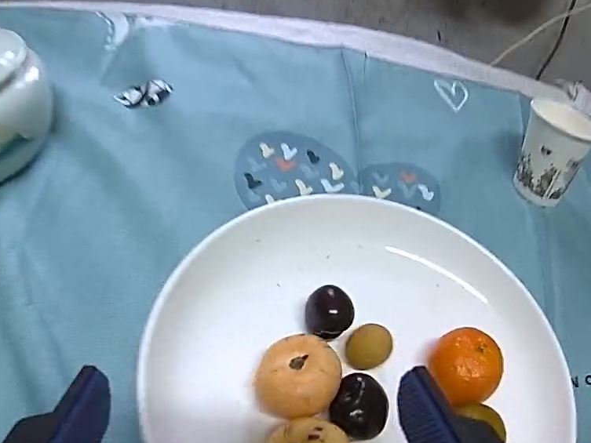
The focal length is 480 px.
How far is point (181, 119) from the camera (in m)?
0.38
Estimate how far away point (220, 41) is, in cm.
46.7
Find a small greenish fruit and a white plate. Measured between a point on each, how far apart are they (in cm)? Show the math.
Small greenish fruit: at (368, 346), depth ≈ 25.5 cm
White plate: at (221, 266), depth ≈ 27.9 cm
Gap in the image plane ≈ 9.2 cm
Depth gap = 27.9 − 25.5 = 2.4 cm
Distance = √(gap in the image plane² + depth gap²) = √(9.2² + 2.4²) = 9.5 cm
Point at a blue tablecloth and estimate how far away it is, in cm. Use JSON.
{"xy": [1, 297], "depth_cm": 25.9}
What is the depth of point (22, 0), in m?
0.89
